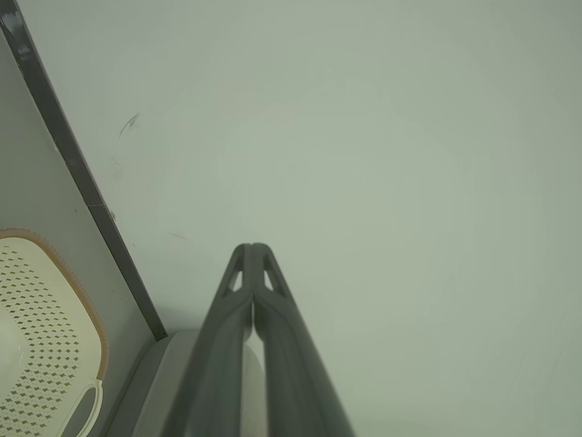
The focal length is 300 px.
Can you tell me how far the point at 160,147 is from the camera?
1.727 ft

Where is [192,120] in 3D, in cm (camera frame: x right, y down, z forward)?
(-17.1, -17.2, 49.9)

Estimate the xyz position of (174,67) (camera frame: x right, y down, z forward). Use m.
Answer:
(-0.187, -0.245, 0.451)

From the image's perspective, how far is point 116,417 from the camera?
596mm

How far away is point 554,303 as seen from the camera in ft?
2.245

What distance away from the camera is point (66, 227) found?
53.2cm

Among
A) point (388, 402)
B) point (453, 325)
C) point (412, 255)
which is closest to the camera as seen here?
point (412, 255)

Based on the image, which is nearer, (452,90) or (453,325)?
(452,90)

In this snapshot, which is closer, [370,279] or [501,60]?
[501,60]

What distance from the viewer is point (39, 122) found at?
0.479 meters

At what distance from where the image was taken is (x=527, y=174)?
1.726 feet

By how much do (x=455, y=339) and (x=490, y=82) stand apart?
0.610m

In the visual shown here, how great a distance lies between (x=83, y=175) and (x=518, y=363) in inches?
45.24

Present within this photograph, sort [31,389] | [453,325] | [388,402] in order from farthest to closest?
[388,402]
[453,325]
[31,389]

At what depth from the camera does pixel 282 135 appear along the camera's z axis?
0.511 meters

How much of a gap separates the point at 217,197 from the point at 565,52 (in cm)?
58.8

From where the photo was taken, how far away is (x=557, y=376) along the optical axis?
0.825 meters

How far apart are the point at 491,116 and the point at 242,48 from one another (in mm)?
399

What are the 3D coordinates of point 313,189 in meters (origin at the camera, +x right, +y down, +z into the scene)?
(0.043, -0.053, 0.566)

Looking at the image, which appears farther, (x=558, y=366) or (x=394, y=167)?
(x=558, y=366)

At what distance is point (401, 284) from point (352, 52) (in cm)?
48.9

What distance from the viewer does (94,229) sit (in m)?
0.607

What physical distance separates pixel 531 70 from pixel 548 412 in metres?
1.037
